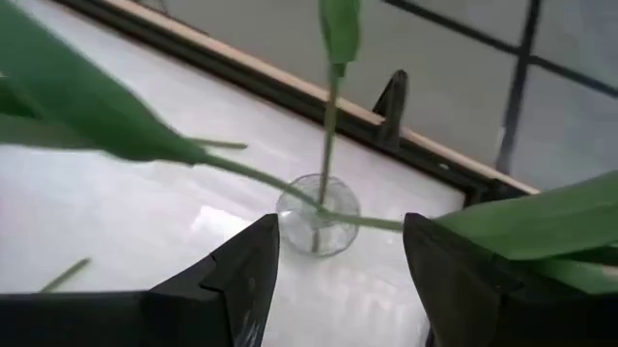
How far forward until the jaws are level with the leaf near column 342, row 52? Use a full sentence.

In the pointing direction, the distance still to close between the jaws and the leaf near column 342, row 52 is 0.034 metres.

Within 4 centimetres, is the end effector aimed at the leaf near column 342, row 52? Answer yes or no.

no

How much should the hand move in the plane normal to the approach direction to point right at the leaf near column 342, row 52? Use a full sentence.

The sideways and vertical offset from the gripper's axis to the leaf near column 342, row 52 is 0.001 metres right and 0.058 metres up.

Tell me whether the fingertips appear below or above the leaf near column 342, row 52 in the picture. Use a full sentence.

The fingertips appear below the leaf near column 342, row 52 in the picture.

